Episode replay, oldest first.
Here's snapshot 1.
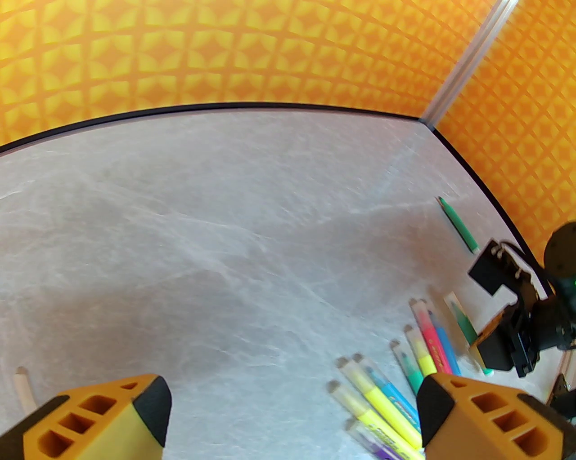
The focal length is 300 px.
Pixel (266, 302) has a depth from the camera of 28.4 cm.
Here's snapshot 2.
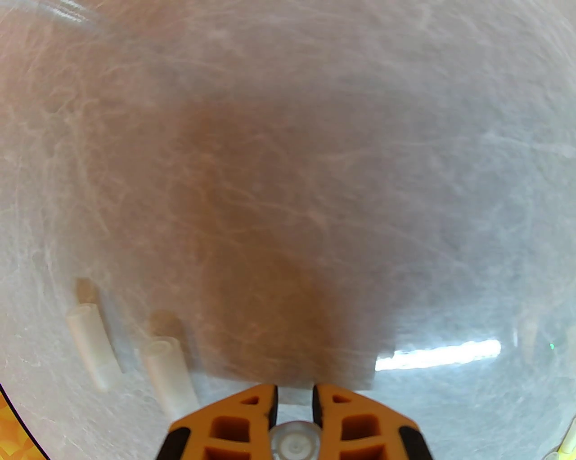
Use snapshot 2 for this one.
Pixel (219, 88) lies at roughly 7.9 cm from the camera.
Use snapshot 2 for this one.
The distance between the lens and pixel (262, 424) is 6.4 cm.
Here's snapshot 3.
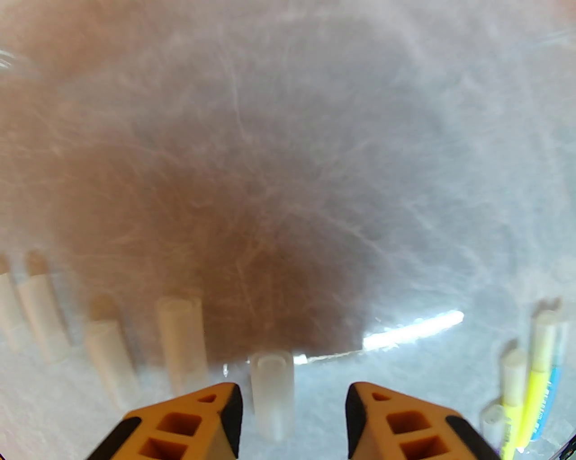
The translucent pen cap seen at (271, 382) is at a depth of 10.7 cm.
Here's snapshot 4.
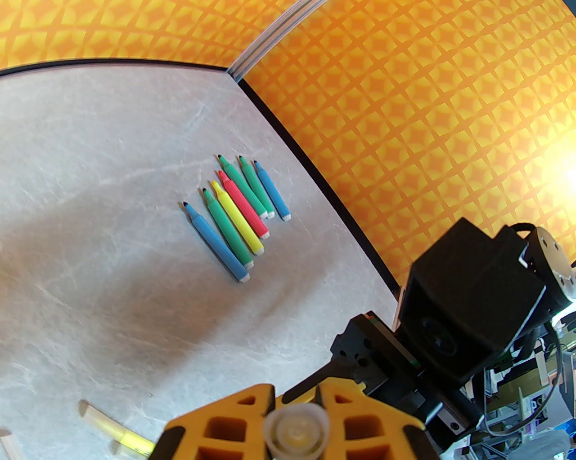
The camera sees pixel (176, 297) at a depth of 29.2 cm.
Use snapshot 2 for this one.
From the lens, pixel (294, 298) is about 9.1 cm away.
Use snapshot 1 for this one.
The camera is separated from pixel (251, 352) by 25.2 cm.
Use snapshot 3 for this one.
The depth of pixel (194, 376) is 10.2 cm.
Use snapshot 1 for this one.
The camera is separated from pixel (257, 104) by 50.5 cm.
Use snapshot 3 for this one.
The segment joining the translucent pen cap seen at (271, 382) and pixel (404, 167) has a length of 9.2 cm.
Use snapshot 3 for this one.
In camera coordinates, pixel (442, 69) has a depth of 8.7 cm.
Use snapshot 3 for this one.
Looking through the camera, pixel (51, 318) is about 9.5 cm away.
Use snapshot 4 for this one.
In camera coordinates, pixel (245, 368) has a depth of 30.6 cm.
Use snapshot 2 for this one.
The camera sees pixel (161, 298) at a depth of 9.6 cm.
